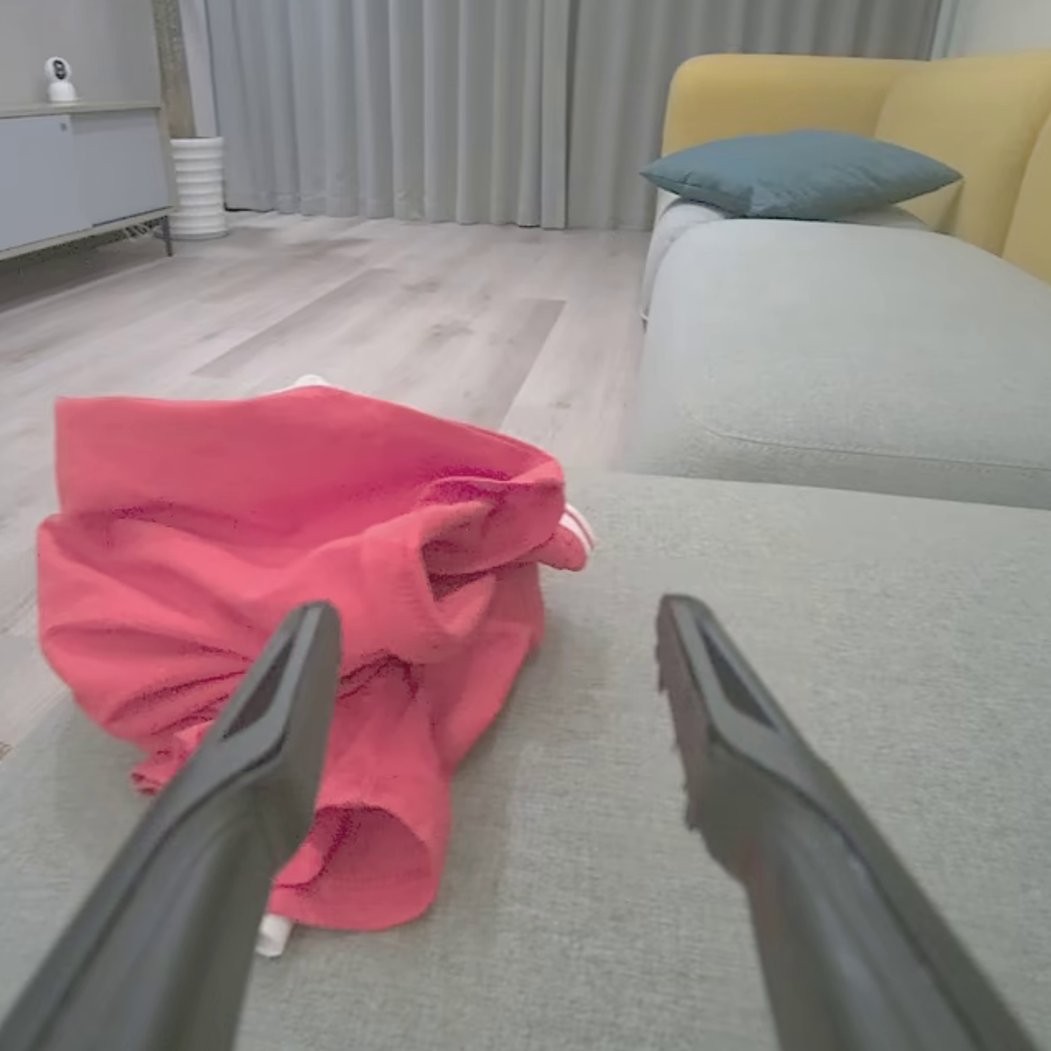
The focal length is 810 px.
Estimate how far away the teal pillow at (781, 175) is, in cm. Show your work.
True span ≈ 65.0 cm
Opposite edges: (644, 175), (959, 175)
Span in pixels = 959 − 644 = 315 px
Depth = focal length × true span / span in pixels = 810 × 65.0 / 315 = 167.1 cm
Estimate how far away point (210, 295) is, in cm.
243.4
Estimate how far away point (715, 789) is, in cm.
8.3
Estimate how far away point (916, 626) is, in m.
0.337
